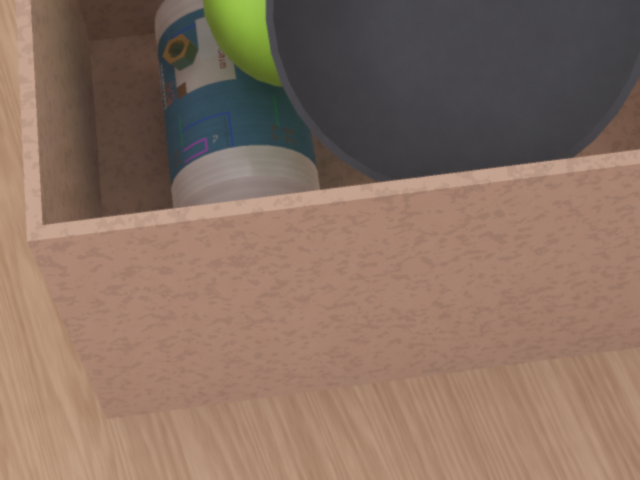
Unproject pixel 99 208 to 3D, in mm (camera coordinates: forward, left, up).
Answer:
(621, 100, 14)

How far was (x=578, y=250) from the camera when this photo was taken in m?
0.502

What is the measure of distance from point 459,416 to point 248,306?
130mm

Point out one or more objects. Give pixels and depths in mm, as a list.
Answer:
- nut [182,48]: 601 mm

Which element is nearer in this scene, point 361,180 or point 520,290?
point 520,290

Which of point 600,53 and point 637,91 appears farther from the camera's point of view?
point 637,91

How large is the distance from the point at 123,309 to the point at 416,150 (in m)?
0.125

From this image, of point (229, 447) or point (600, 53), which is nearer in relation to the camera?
point (600, 53)

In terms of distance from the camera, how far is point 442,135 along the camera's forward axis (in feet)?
1.711

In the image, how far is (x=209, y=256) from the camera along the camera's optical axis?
1.527 ft

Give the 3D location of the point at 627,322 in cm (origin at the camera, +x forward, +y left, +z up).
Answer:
(57.3, -12.8, -3.4)

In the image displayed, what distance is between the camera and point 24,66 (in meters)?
0.468

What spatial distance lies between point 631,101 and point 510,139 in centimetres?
16.5

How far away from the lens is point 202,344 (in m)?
0.532

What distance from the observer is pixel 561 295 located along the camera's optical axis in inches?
21.17

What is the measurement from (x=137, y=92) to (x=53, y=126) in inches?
6.50

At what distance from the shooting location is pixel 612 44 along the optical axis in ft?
1.630

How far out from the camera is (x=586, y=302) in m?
0.548
